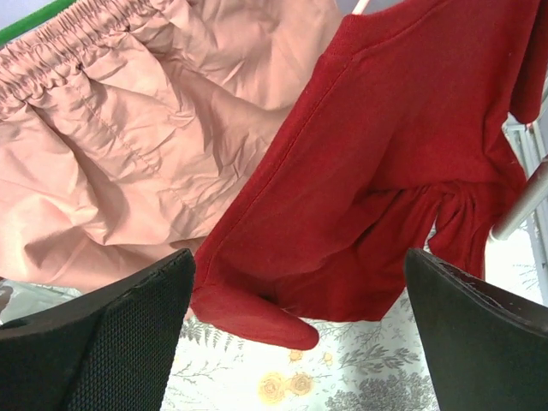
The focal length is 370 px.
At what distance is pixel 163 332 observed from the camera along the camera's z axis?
0.388 ft

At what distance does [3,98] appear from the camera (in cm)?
29.1

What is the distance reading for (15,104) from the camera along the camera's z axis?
0.295 metres

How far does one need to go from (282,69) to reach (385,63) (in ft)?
0.660

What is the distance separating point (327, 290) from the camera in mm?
517

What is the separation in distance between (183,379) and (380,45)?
1.710ft

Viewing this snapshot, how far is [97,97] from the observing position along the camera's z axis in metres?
0.320

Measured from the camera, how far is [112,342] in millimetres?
88

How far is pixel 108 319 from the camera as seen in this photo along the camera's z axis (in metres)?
0.086

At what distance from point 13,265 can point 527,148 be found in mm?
708

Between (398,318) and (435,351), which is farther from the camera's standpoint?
(398,318)

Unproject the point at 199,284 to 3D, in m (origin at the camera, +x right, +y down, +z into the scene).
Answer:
(-0.044, 0.047, 0.224)

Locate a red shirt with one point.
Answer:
(389, 162)

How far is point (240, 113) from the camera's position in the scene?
43.3cm

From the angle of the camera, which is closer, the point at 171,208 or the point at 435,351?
the point at 435,351

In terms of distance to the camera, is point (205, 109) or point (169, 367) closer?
point (169, 367)

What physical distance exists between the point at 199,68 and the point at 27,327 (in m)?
0.313

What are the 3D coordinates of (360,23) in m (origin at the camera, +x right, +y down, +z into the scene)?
(0.040, -0.085, 0.170)
